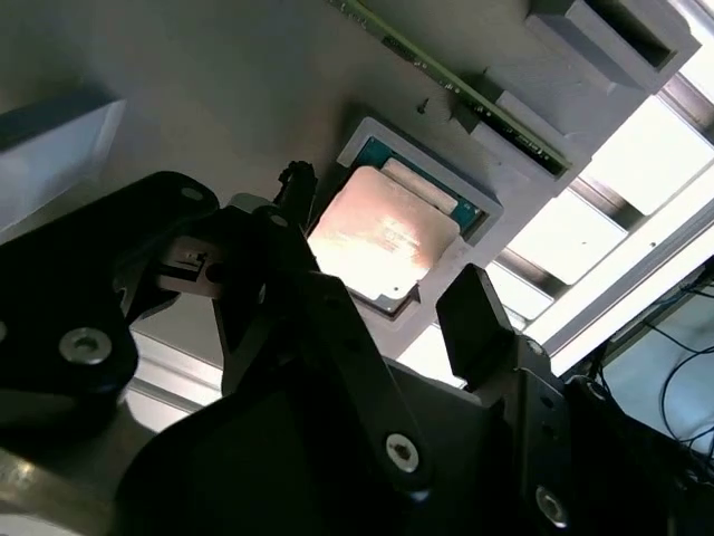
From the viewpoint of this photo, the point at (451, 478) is 0.071 m away.
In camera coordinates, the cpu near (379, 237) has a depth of 0.151 m.
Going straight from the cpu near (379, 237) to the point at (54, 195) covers 0.104 m.
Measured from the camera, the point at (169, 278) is 0.099 m away.
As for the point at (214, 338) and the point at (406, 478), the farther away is the point at (214, 338).
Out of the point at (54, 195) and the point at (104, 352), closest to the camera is the point at (104, 352).
